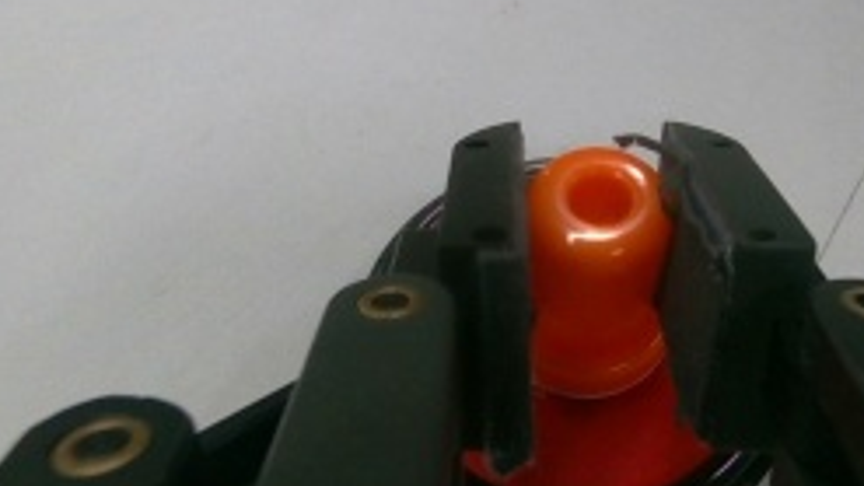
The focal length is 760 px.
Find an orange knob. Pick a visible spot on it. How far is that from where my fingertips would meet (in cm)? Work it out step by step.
Where the fingertips would meet: at (572, 233), depth ~ 10.8 cm
Orange knob: at (596, 222), depth ~ 10.1 cm
Ahead = object depth - fingertip depth = 10.1 - 10.8 = -0.7 cm
Right of the fingertips ~ 0.3 cm
Down from the fingertips ~ -0.1 cm
Total distance = sqrt(ahead**2 + right**2 + down**2) = sqrt((-0.7)**2 + 0.3**2 + (-0.1)**2) = 0.8 cm
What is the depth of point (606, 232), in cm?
9.8
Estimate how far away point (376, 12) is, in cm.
17.4
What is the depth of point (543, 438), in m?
0.101
